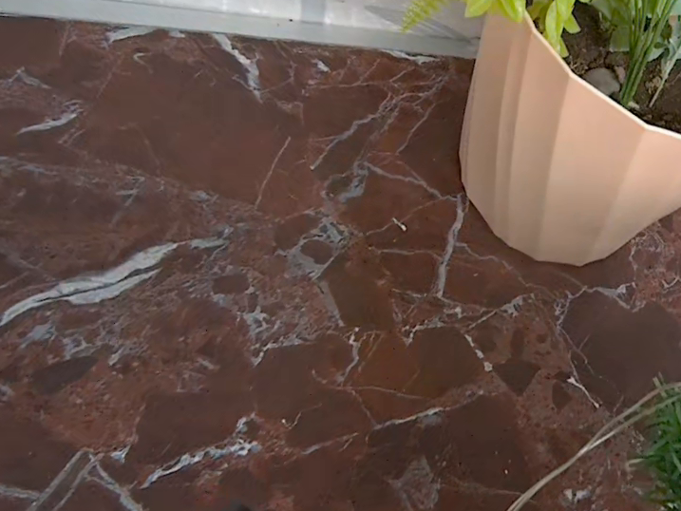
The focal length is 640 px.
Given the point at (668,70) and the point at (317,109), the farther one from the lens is the point at (317,109).
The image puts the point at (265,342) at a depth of 41.8 centimetres.
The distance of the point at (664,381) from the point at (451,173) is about 21.6 centimetres.
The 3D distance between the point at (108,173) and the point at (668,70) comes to 36.3 centimetres.
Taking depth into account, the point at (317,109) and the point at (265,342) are 17.1 centimetres apart.
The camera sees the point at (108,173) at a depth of 45.5 centimetres.
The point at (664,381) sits 43.3 centimetres from the camera.
